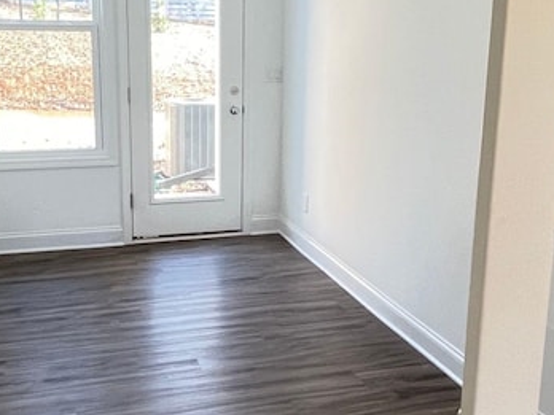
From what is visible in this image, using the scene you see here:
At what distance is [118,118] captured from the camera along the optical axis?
484 centimetres

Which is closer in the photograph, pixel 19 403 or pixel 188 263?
pixel 19 403

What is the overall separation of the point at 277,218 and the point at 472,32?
2655mm

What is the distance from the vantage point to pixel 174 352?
3.38 metres

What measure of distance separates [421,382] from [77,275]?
222cm

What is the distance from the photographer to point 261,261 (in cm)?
474

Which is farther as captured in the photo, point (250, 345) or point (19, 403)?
point (250, 345)

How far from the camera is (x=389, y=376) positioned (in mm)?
3216

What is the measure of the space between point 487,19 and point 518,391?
2.16 metres

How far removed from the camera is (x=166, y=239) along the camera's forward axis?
513cm

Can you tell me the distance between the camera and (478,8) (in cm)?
291

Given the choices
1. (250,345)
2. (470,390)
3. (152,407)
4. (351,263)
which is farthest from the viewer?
(351,263)

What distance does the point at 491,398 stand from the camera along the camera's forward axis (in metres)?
0.97

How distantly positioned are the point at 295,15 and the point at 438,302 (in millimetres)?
2369

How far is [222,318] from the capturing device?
12.4 feet

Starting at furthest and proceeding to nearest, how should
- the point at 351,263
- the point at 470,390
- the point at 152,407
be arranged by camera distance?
1. the point at 351,263
2. the point at 152,407
3. the point at 470,390

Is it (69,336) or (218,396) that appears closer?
(218,396)

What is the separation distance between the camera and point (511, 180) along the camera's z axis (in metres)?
0.91

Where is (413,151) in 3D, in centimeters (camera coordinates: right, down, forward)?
(64, -26, 347)

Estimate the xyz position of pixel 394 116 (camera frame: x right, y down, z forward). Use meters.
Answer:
(0.57, -0.44, 3.62)

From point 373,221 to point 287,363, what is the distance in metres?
0.99

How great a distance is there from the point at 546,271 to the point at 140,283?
11.6ft

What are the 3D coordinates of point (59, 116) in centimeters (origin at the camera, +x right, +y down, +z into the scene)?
(-142, -59, 476)
